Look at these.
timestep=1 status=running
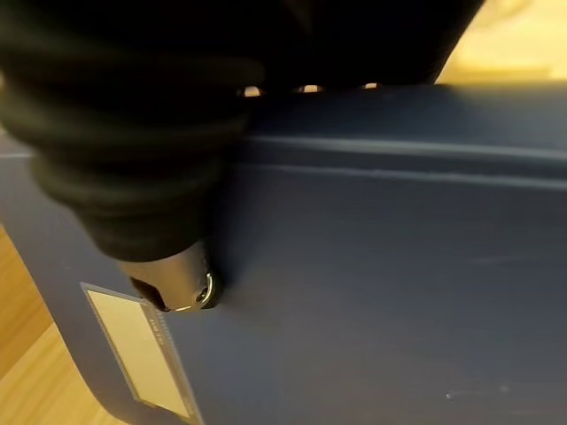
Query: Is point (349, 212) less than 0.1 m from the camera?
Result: yes
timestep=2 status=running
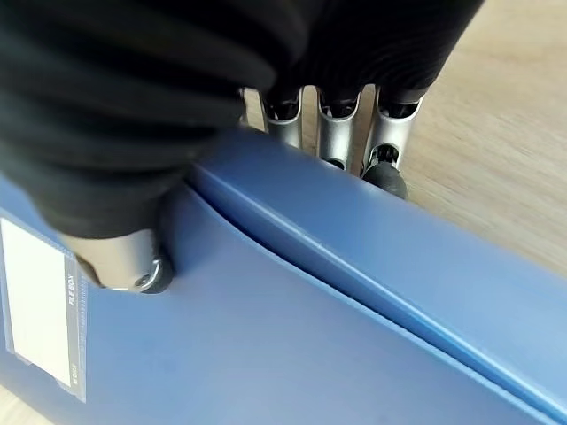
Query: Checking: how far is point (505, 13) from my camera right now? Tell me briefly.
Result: It's 0.129 m away.
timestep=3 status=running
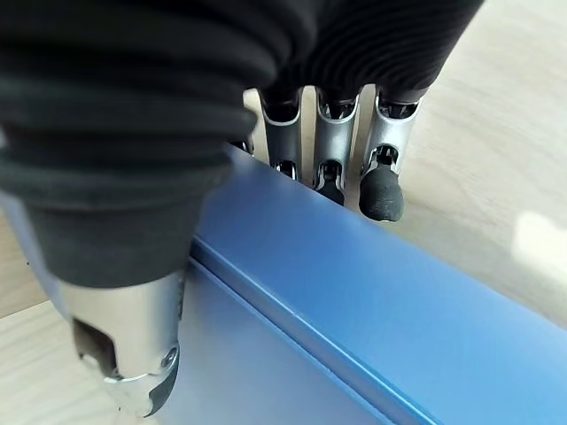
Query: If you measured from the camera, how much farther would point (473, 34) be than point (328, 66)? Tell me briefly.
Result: 0.053 m farther.
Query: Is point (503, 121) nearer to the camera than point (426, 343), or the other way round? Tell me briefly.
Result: point (426, 343)
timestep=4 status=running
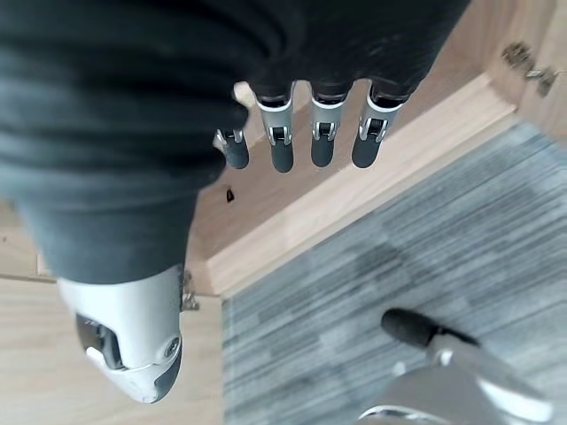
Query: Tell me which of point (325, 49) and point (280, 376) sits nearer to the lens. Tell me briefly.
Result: Point (325, 49) is closer to the camera.
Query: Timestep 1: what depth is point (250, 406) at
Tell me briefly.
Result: I'd estimate 0.133 m.
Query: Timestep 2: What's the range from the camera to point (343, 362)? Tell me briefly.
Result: I'd say 0.082 m.
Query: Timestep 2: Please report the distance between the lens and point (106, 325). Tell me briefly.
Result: Estimated at 0.124 m.
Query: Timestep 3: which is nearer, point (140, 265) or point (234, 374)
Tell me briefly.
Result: It's point (140, 265).
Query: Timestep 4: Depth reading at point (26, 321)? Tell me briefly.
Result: The camera is 0.407 m from point (26, 321).
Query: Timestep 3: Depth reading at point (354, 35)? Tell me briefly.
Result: 0.066 m, roughly.
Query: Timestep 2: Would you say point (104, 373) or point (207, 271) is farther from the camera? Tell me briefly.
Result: Probably point (104, 373).
